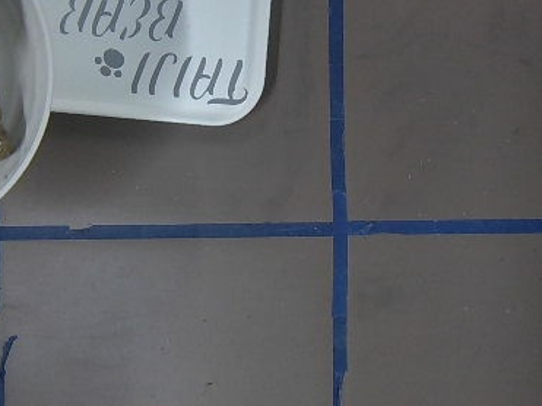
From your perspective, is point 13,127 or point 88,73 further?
point 88,73

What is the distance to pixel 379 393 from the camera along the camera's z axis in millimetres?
477

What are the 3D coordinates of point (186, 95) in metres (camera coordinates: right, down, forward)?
(-0.058, -0.074, 0.476)

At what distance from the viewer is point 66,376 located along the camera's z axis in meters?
0.488

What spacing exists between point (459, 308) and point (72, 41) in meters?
0.327

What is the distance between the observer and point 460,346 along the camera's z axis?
18.54 inches

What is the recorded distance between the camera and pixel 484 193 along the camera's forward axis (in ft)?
1.526

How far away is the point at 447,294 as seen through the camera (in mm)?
470

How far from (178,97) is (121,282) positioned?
13.6cm

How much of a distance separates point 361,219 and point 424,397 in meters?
0.134

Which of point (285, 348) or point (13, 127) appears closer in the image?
point (13, 127)

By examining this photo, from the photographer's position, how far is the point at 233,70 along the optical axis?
47.3cm

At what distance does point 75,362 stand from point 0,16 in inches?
9.50

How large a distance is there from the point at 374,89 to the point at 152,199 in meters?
0.173

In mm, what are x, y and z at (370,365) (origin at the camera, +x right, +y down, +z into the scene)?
(70, 115, 476)

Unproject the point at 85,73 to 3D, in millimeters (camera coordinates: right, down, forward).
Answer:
(-128, -90, 480)

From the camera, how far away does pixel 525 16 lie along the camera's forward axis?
45.8 cm

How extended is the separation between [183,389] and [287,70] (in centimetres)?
23.6

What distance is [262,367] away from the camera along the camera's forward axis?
482 mm

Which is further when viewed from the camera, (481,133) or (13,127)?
(481,133)

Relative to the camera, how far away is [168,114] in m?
0.476
